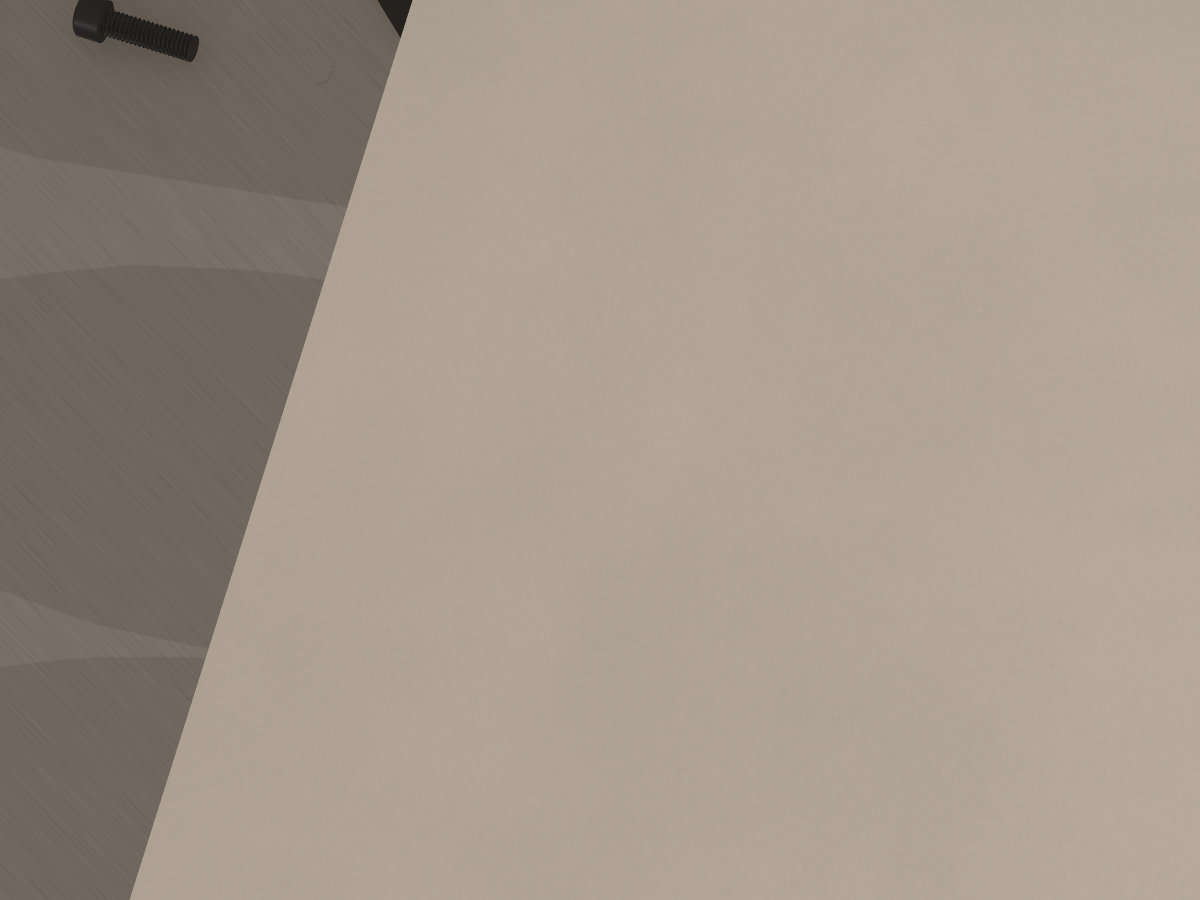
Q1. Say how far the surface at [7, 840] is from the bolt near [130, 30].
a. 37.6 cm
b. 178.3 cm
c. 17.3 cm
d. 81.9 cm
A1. c

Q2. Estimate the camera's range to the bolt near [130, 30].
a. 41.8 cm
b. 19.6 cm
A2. a

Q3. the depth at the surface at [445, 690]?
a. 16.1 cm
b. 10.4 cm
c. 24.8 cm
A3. c

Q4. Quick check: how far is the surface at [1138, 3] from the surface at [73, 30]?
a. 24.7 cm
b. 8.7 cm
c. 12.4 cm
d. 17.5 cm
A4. a

